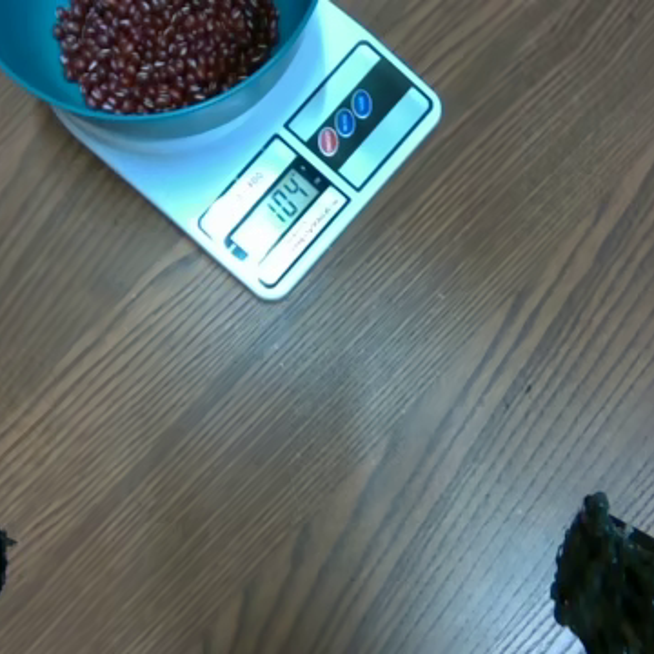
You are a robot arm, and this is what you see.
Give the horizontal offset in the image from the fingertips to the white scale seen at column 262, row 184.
1.6 centimetres to the left to line up with the white scale seen at column 262, row 184.

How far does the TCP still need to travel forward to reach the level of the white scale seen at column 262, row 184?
Around 25.4 centimetres to go.

